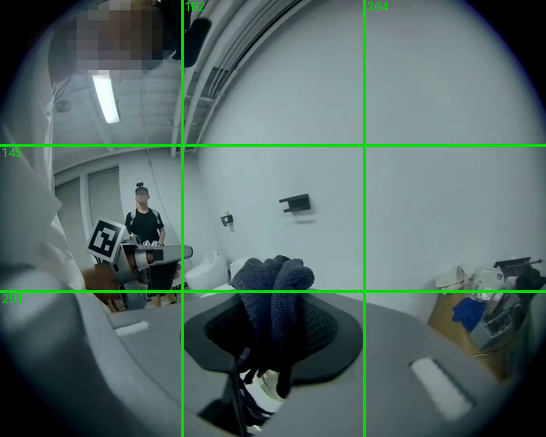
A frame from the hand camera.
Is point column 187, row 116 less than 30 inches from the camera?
No.
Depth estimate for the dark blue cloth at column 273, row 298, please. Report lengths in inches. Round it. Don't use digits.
Three inches.
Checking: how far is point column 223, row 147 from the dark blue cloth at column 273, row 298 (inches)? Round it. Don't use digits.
Sixty-nine inches.
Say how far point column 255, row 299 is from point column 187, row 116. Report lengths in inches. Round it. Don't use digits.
Ninety inches.
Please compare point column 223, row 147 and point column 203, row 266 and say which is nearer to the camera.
Point column 223, row 147.
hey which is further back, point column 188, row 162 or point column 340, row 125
Point column 188, row 162.
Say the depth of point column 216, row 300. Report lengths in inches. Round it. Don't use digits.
Three inches.
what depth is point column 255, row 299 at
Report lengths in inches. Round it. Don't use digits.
Three inches.
